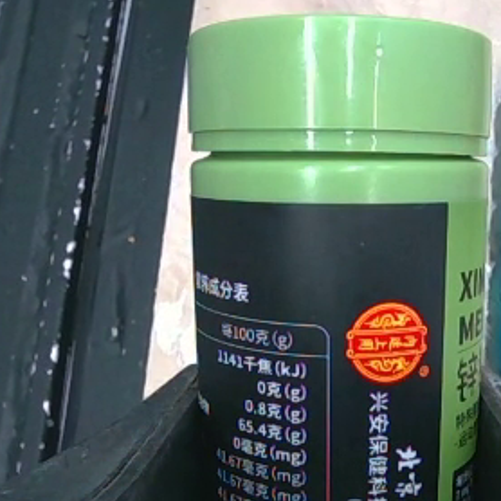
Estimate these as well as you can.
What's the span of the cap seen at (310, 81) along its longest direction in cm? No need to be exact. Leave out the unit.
4

